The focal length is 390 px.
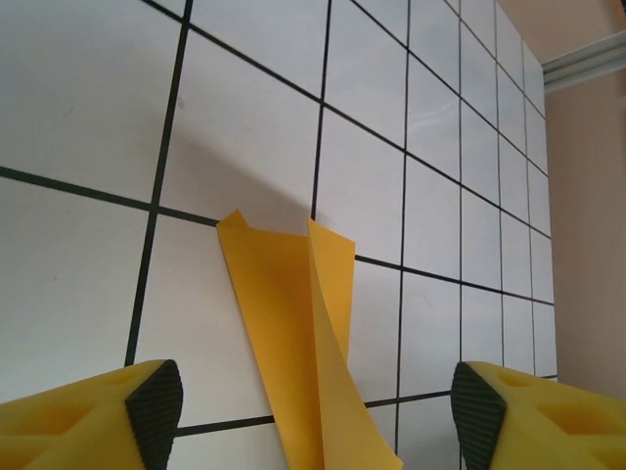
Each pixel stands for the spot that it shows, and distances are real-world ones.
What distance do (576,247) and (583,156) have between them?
15.4 centimetres

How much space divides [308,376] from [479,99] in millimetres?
386

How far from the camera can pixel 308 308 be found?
0.776 feet

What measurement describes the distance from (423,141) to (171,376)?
0.318m

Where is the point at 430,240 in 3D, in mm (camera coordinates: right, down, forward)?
(107, 3, 345)

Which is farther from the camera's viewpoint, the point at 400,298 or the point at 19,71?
the point at 400,298

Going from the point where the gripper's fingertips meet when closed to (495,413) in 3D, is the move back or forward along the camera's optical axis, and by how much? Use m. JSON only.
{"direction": "back", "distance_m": 0.020}

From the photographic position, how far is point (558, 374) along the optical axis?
1.974 feet

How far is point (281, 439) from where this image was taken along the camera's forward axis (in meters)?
0.214

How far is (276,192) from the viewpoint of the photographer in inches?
9.05

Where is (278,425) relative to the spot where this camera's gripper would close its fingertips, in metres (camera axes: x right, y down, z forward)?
(-0.020, 0.070, 0.119)

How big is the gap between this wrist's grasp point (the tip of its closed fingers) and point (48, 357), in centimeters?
11.5

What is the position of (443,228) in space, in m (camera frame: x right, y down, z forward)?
(0.124, -0.008, 0.362)

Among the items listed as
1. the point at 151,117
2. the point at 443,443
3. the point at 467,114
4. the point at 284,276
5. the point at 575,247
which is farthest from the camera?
the point at 575,247

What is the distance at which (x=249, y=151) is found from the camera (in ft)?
0.721

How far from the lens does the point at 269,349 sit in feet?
0.704

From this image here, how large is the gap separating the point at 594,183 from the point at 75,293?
72.9 centimetres

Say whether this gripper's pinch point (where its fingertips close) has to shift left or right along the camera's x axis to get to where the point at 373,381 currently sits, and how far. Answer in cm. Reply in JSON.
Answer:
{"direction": "right", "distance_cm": 4.2}

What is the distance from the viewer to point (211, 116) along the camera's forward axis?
20.5 cm

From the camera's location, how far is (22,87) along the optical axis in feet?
0.488

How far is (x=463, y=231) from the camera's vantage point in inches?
15.38

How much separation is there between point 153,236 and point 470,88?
1.314 ft

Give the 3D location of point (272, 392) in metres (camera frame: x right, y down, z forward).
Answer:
(-0.021, 0.085, 0.213)

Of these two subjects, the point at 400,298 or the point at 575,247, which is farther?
the point at 575,247

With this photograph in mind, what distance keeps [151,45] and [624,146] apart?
27.88 inches

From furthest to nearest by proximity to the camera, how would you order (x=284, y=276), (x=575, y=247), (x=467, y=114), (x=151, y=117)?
(x=575, y=247)
(x=467, y=114)
(x=284, y=276)
(x=151, y=117)

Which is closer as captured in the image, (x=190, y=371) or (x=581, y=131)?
(x=190, y=371)
